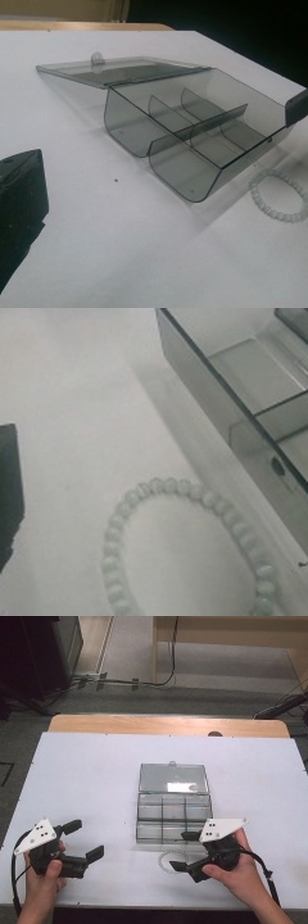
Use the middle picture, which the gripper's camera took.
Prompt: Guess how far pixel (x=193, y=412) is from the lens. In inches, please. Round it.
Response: 8 in

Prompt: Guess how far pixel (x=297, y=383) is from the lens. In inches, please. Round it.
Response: 7 in

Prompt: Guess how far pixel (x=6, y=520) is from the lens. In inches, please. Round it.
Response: 3 in

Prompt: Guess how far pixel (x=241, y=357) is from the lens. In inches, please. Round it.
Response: 8 in

